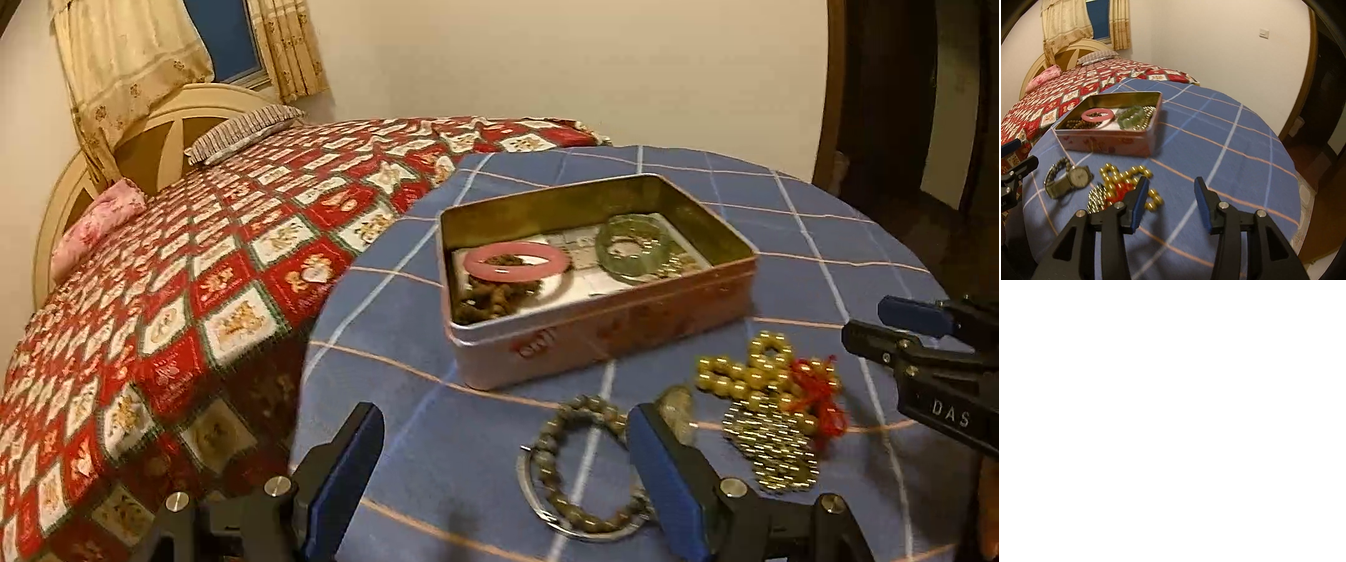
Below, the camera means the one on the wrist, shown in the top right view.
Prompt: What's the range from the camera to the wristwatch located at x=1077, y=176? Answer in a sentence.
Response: From the lens, the wristwatch located at x=1077, y=176 is about 15.1 centimeters away.

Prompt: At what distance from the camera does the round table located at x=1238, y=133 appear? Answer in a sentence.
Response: From where the picture was taken, the round table located at x=1238, y=133 is about 24.7 centimeters away.

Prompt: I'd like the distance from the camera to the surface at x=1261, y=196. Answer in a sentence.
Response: The surface at x=1261, y=196 lies at roughly 14.4 centimeters from the camera.

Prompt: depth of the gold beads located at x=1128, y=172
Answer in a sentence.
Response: Looking through the camera, the gold beads located at x=1128, y=172 is about 17.2 centimeters away.

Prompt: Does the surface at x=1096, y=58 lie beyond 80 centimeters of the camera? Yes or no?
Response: yes

